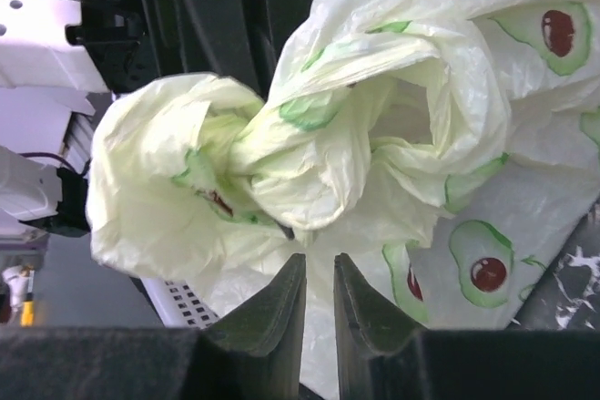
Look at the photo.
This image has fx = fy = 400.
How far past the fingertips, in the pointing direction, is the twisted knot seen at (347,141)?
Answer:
Looking down the gripper's axis, the fingertips are behind the twisted knot seen at (347,141) by 23 millimeters.
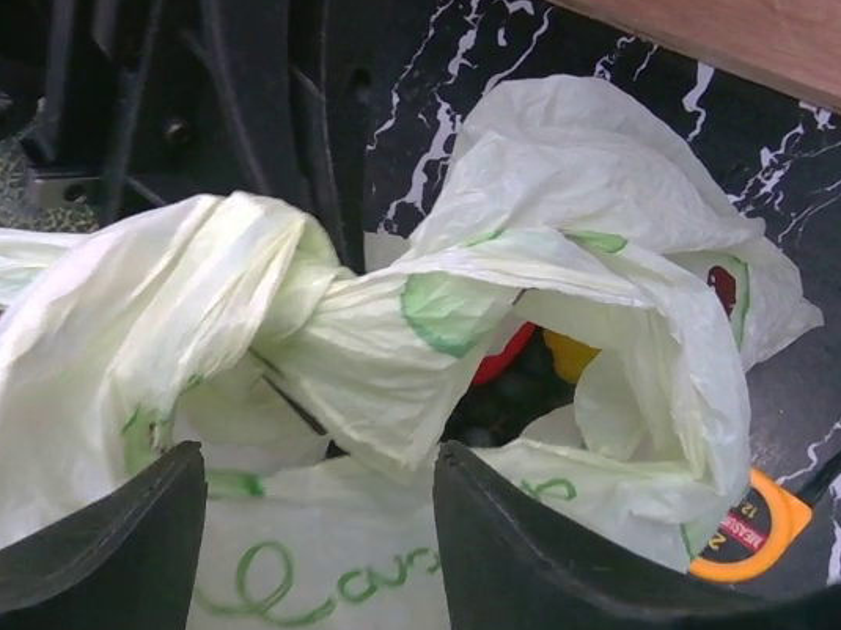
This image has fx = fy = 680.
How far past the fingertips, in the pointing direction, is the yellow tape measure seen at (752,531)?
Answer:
Looking down the gripper's axis, the fingertips are behind the yellow tape measure seen at (752,531) by 52 millimeters.
